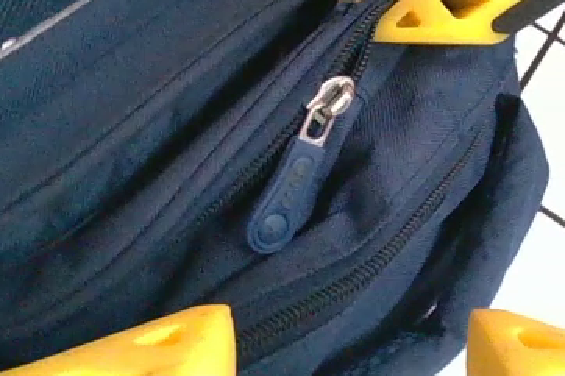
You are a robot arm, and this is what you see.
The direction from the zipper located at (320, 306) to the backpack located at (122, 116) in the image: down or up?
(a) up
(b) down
a
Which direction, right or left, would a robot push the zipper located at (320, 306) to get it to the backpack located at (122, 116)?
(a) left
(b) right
a
